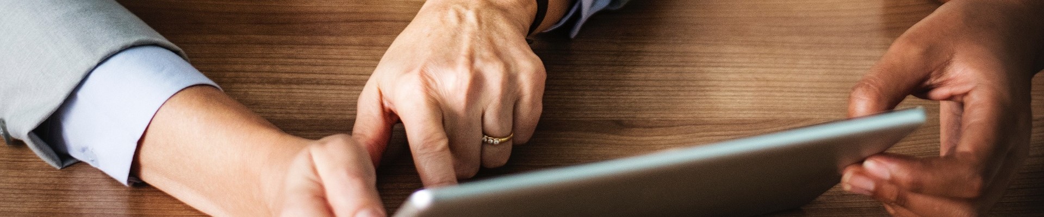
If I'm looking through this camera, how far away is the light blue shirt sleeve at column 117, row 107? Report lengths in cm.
49.9
